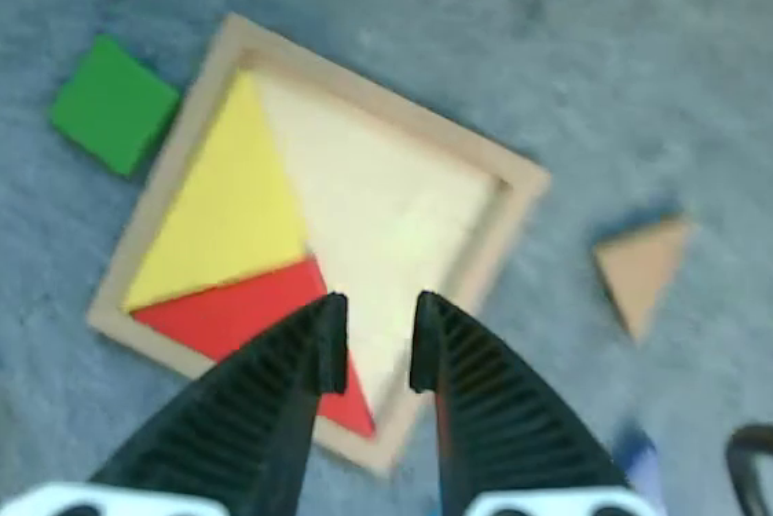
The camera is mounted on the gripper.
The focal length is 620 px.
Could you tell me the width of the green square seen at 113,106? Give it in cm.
Just about 3.6cm.
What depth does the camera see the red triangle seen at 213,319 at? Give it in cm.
Roughly 21.6cm from the viewpoint.
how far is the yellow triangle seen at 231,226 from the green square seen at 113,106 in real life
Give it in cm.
Around 5.8cm, point to point.
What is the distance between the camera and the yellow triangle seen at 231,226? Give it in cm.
About 21.5cm.
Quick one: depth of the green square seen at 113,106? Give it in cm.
I'd estimate 21.6cm.
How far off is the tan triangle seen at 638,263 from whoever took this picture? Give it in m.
Around 0.206m.
